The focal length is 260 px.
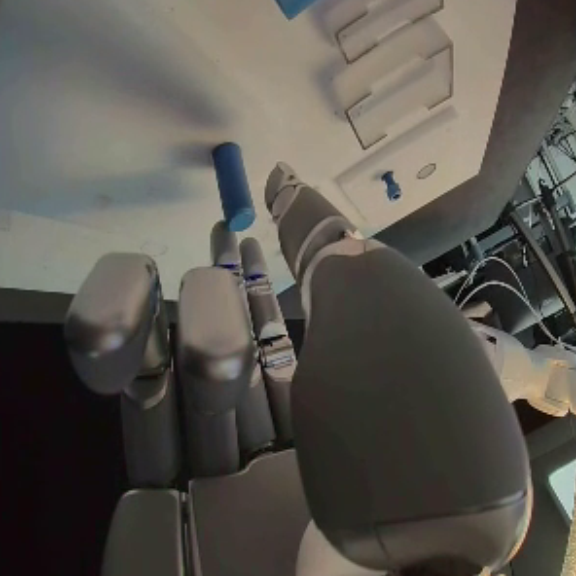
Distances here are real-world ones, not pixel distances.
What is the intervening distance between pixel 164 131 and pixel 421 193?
0.268m

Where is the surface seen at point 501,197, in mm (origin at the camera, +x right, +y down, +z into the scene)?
(429, -152, 407)

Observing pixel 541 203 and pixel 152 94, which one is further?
pixel 541 203

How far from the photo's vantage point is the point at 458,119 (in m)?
0.173

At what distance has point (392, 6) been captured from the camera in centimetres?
8.4

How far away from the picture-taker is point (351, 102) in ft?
0.403

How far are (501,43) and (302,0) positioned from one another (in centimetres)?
15.9

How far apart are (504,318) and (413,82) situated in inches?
64.67

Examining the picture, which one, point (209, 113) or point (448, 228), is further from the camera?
point (448, 228)

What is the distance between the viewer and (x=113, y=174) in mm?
125

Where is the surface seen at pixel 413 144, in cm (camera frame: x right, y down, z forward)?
(9.9, -9.4, 18.4)

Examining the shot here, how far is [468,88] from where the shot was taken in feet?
0.473

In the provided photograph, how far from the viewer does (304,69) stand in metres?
0.115

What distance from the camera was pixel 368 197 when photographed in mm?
240

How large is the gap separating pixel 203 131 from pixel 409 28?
112mm

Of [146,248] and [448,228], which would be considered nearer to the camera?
[146,248]

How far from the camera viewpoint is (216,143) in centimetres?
13.7

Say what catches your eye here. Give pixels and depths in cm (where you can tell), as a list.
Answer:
- peg [234,185]: 12.5 cm
- board [96,61]
